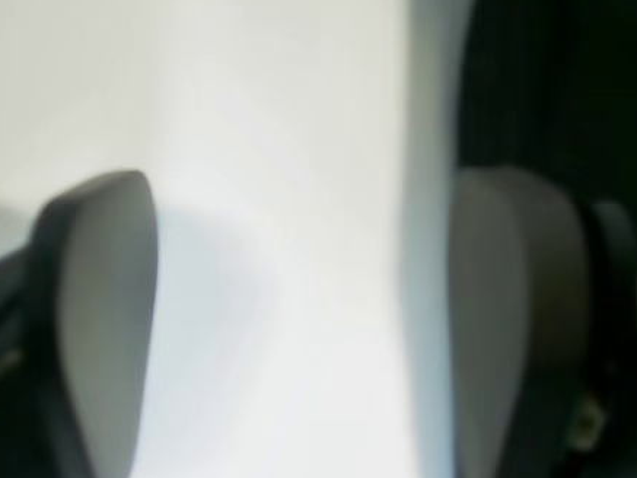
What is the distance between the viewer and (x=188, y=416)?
0.445ft

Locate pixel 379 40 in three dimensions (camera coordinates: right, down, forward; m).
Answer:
(0.012, -0.039, 0.159)

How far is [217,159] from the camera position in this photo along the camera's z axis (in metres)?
0.145

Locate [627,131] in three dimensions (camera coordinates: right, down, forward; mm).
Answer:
(61, -21, 158)

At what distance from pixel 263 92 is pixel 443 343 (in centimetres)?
5.9

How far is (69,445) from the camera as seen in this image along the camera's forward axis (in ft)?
0.292

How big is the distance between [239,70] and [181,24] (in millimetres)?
13

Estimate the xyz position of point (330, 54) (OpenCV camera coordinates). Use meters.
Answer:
(0.002, -0.036, 0.155)

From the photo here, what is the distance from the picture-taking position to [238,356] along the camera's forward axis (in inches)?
5.50

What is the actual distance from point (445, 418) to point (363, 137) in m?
0.056

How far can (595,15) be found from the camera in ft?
0.518

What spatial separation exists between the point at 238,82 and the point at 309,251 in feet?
0.112

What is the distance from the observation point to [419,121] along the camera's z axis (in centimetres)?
15.8

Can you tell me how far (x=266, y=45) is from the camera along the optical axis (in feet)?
0.499

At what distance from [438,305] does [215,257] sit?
0.144ft

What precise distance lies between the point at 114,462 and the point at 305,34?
0.299 feet

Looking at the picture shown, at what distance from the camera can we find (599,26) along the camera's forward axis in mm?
158

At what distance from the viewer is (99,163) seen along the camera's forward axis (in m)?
0.139
